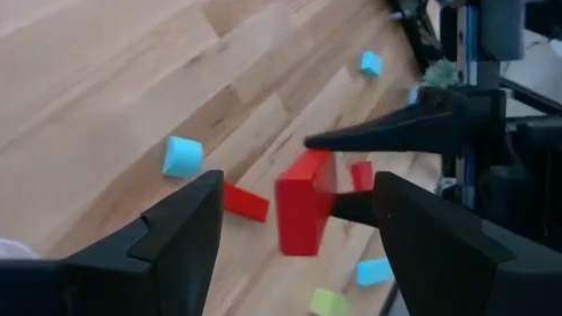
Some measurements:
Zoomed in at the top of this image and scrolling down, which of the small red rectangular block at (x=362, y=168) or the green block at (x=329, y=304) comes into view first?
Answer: the small red rectangular block
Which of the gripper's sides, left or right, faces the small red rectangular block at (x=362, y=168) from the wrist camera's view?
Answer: right
